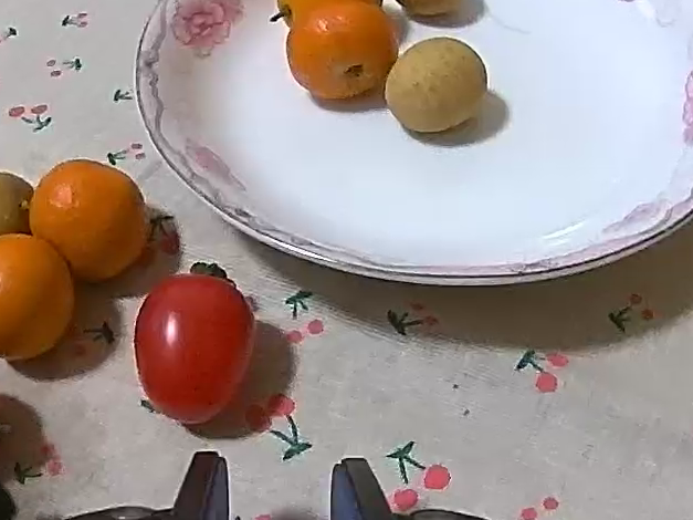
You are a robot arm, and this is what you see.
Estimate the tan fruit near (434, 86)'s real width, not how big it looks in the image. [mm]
31 millimeters
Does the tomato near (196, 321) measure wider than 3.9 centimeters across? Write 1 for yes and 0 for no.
0
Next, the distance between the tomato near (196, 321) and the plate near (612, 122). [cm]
14.2 centimeters
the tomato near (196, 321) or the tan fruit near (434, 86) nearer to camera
the tomato
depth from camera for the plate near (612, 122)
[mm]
236 millimeters
